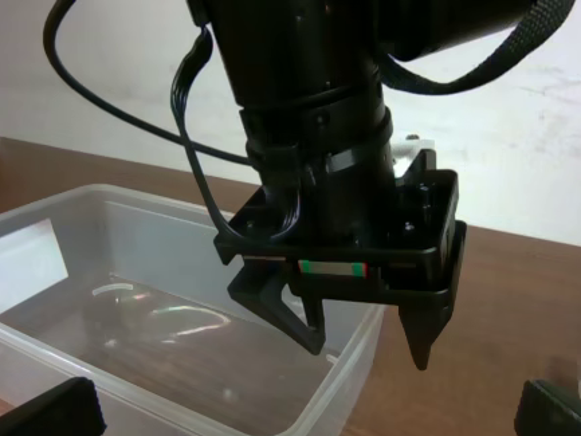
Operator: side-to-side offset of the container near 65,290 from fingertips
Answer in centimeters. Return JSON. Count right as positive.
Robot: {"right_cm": -23.6}
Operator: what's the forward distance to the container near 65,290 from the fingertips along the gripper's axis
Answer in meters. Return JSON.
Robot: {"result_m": 0.291}
